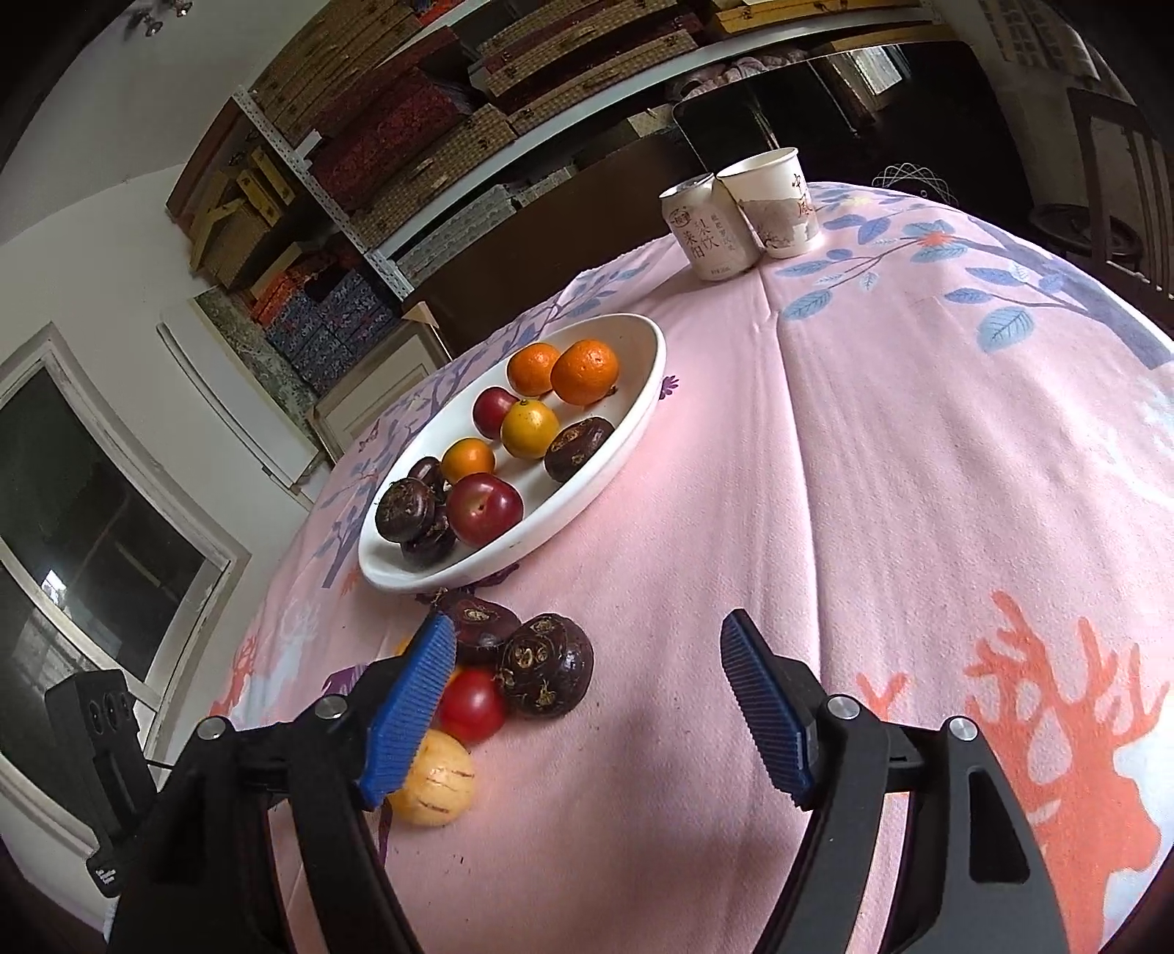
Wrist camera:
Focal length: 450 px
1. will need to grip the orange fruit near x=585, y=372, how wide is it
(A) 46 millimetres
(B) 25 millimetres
A
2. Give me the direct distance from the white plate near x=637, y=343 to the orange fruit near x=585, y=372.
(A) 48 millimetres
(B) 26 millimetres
A
